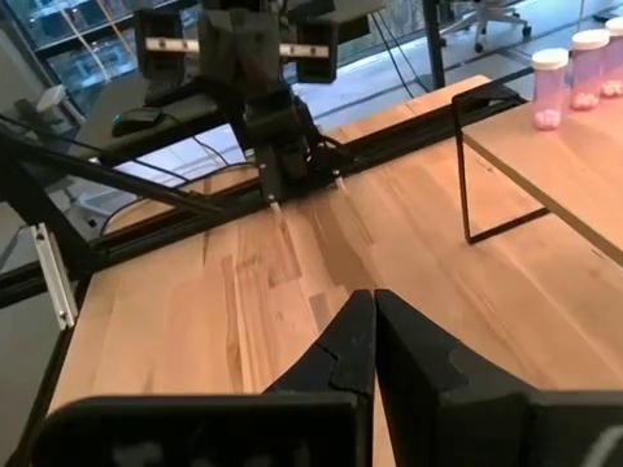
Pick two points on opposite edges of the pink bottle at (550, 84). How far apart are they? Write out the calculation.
Physical size: about 6.3 cm
Edge pixels: (550, 49), (550, 129)
Apparent size = 129 - 49 = 80 px
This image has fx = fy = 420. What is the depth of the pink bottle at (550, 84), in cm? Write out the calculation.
Distance = focal length * physical size / apparent size = 420 * 6.3 / 80 = 33.1 cm
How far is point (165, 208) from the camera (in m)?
0.72
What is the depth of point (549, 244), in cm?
45.6
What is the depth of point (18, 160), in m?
0.53
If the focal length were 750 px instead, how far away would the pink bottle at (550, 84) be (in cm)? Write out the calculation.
Distance = focal length * physical size / apparent size = 750 * 6.3 / 80 = 59.1 cm
